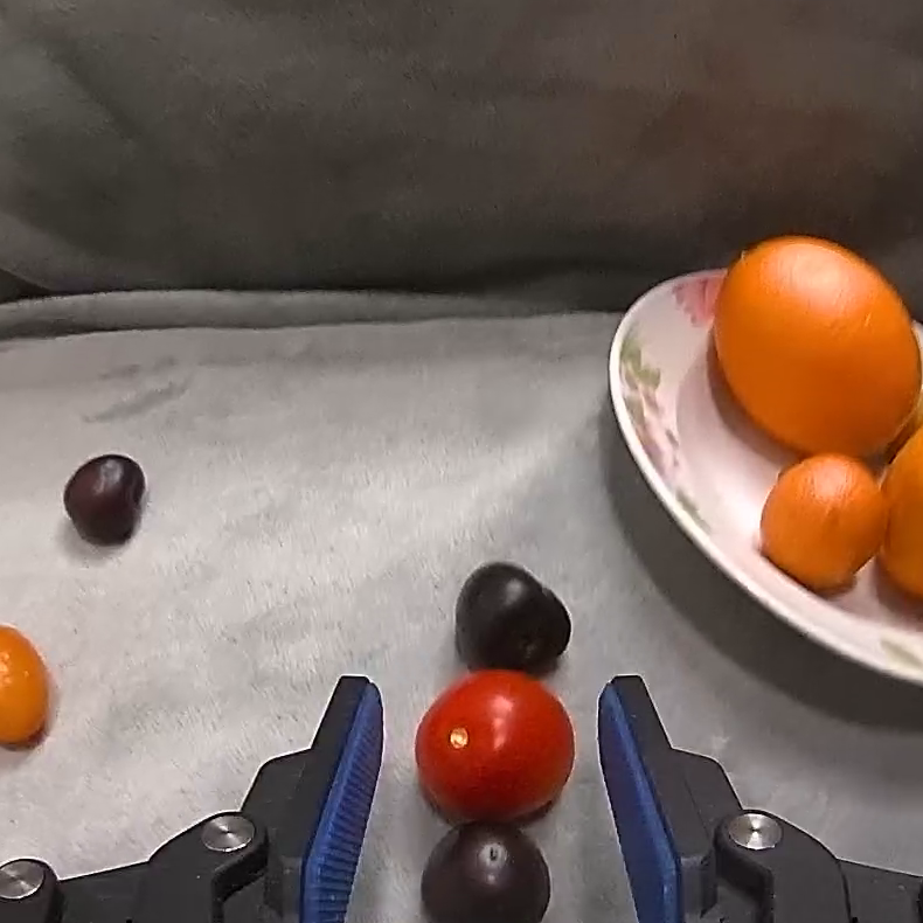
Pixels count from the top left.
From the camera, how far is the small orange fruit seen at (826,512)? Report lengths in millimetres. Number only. 172
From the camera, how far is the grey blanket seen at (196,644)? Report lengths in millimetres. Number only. 163
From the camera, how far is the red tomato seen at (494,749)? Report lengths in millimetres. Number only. 128
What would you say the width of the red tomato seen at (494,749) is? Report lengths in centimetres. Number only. 3.1
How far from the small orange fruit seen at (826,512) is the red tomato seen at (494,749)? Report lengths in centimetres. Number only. 10.6
